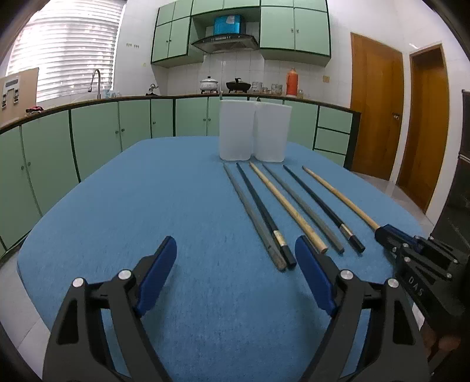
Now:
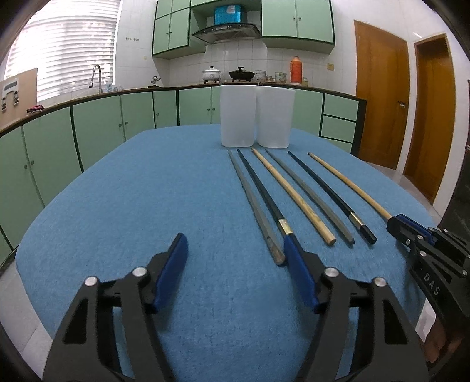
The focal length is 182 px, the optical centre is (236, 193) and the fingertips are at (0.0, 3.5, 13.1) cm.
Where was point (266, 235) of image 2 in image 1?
[268, 245]
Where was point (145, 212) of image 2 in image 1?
[146, 220]
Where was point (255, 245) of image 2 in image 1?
[255, 253]
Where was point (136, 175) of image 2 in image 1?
[137, 186]
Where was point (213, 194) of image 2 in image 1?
[213, 207]
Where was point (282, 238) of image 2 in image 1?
[277, 248]
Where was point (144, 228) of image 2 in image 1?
[148, 237]
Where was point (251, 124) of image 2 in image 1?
[249, 139]
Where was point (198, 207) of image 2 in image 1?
[200, 219]
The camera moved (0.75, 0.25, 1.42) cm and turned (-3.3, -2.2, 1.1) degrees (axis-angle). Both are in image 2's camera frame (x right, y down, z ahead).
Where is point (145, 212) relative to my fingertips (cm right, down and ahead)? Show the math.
Same point in image 1: (146, 220)
Lens distortion: too large to triangulate
Estimated depth ≈ 15.6 cm
Right of the camera ≈ -8.7 cm
Down from the camera ≈ 1.7 cm
Offset = (right, down, depth) − fingertips = (-8.7, 1.7, 15.6) − (0.0, 3.5, 13.1) = (-8.7, -1.8, 2.5) cm
Between the fingers? no
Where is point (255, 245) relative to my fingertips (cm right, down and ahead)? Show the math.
Same point in image 1: (255, 253)
Lens distortion: small
Without the rotation = (255, 253) rotated by (3.3, 2.2, -1.1) degrees = (263, 241)
Disparity in x = 263 − 255 = 8 px, too small to triangulate
Estimated depth ≈ 12.4 cm
Right of the camera = (x − centre x) × depth / focal length = (255 − 236) × 12.4 / 182 = 1.3 cm
Down from the camera = (y − centre y) × depth / focal length = (245 − 193) × 12.4 / 182 = 3.5 cm
Offset = (right, down, depth) − fingertips = (1.3, 3.5, 12.4) − (0.0, 3.5, 13.1) = (1.3, 0.0, -0.7) cm
Between the fingers? yes
